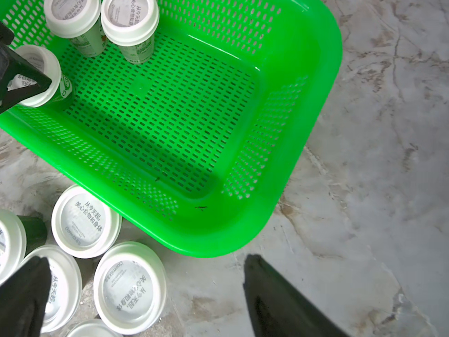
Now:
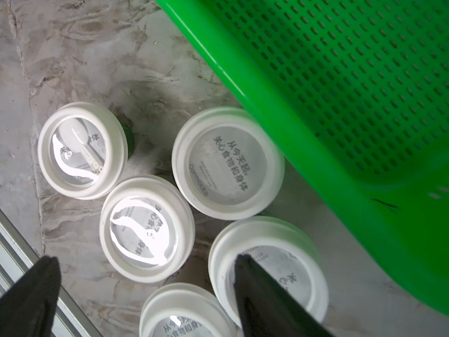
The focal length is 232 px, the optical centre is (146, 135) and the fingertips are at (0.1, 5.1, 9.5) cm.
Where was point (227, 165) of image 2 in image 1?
[87, 218]
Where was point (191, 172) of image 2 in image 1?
[67, 231]
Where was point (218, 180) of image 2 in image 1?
[84, 230]
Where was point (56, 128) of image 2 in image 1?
out of view
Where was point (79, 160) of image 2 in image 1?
out of view
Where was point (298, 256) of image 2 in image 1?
[138, 262]
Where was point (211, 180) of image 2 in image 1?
[80, 232]
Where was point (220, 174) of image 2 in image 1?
[85, 226]
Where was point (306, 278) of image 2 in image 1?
[148, 275]
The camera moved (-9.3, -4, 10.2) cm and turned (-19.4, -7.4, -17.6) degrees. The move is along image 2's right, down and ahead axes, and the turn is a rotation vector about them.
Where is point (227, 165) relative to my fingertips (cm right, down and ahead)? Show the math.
In image 1: (87, 218)
Lens distortion: small
Corrected for the turn = (87, 218) rotated by (19.4, 7.4, 17.6) degrees = (111, 121)
Disparity in x = 111 - 227 = -116 px
Pixels from centre = 111 - 146 = -35 px
Depth = (focal length * move right - pixels from centre * move ahead) / disparity = (232 * (-9.3) - (-35) * 10.2) / (-116) = (-2157.6 - (-357)) / (-116) = -1800.6 / (-116) = 15.5 cm
Right of the camera = (x - centre x) * depth / focal length = (227 - 146) * 15.5 / 232 = 5.4 cm
Down from the camera = (y - centre y) * depth / focal length = (165 - 135) * 15.5 / 232 = 2.0 cm
From the fingertips = (right, down, depth) - fingertips = (5.4, 2.0, 15.5) - (0.1, 5.1, 9.5) = (5.3, -3.1, 6.0) cm
If I closed now, would that point be between the fingertips? no
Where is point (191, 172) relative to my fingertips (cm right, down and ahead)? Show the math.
In image 1: (67, 231)
Lens distortion: small
Corrected for the turn = (67, 231) rotated by (19.4, 7.4, 17.6) degrees = (91, 126)
Disparity in x = 91 - 191 = -100 px
Pixels from centre = 91 - 146 = -55 px
Depth = (focal length * move right - pixels from centre * move ahead) / disparity = (232 * (-9.3) - (-55) * 10.2) / (-100) = (-2157.6 - (-561)) / (-100) = -1596.6 / (-100) = 16.0 cm
Right of the camera ~ 3.1 cm
Down from the camera ~ 2.4 cm
From the fingertips = (right, down, depth) - fingertips = (3.1, 2.4, 16.0) - (0.1, 5.1, 9.5) = (3.0, -2.7, 6.5) cm
If I closed now, would that point be between the fingertips? no
